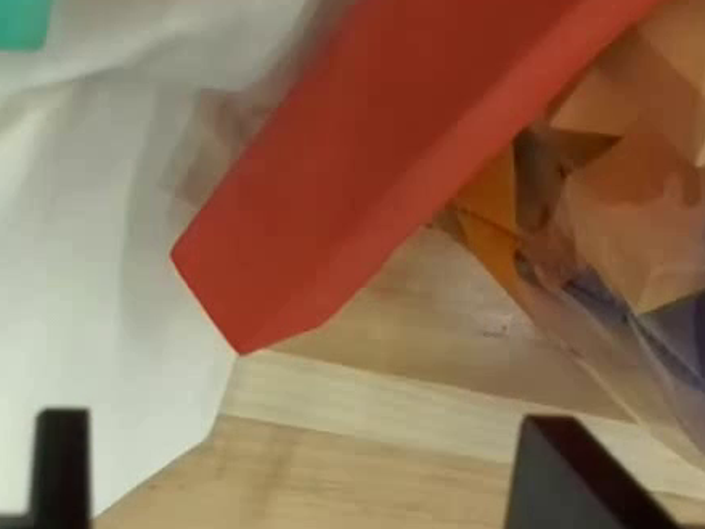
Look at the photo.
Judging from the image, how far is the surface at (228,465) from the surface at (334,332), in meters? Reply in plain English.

As the crow flies, the surface at (228,465) to the surface at (334,332) is 0.060 metres.

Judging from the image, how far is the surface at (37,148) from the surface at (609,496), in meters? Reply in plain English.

As the crow flies, the surface at (37,148) to the surface at (609,496) is 0.195 metres.

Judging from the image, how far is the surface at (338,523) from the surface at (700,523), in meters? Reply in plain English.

As the crow flies, the surface at (338,523) to the surface at (700,523) is 0.148 metres.

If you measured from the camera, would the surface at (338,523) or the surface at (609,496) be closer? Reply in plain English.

In this photo, of the surface at (338,523) and the surface at (609,496), the one closer to the camera is the surface at (609,496).

